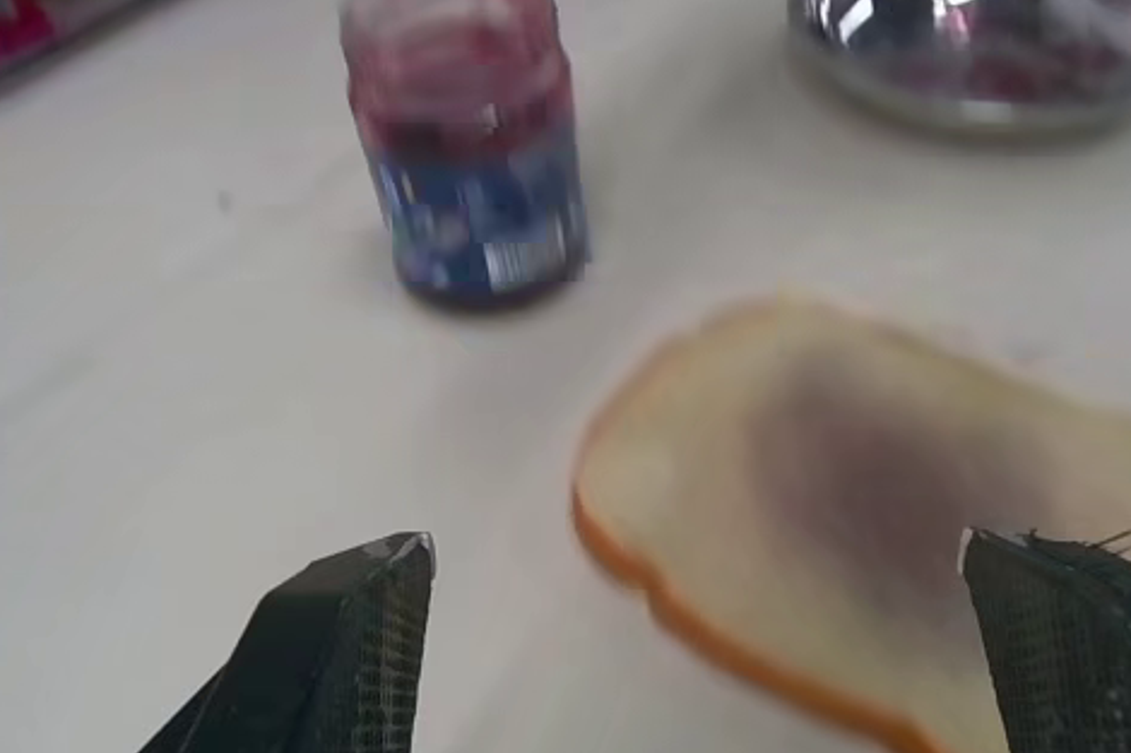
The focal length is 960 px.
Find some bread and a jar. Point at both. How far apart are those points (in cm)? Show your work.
Bread: at (886, 525), depth ≈ 20.5 cm
Jar: at (465, 123), depth ≈ 22.4 cm
Difference in the image plane ≈ 13.3 cm
Depth difference = 22.4 - 20.5 = 1.9 cm
Distance = √(difference in the image plane² + depth difference²) = √(13.3² + 1.9²) = 13.4 cm
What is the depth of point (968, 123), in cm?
29.7
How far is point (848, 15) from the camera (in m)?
0.352
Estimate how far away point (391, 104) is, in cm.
22.2
